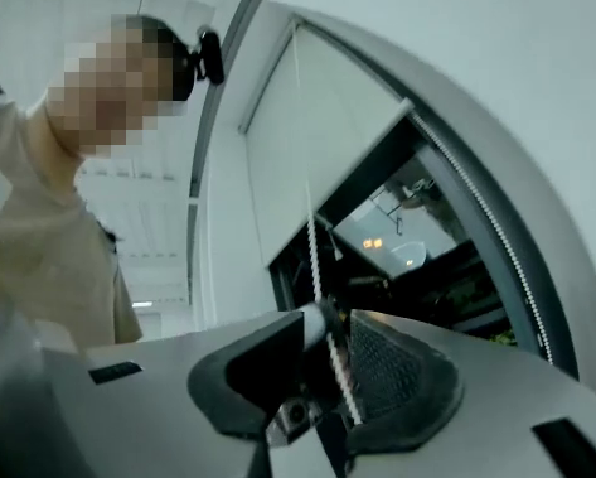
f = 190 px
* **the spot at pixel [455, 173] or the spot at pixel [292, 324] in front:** The spot at pixel [292, 324].
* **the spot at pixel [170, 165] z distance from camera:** 154.5 cm.
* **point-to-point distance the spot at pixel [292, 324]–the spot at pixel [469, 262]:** 99.6 cm.
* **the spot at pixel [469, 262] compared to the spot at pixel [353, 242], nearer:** The spot at pixel [469, 262].
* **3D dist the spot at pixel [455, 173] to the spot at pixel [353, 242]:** 92.5 cm.
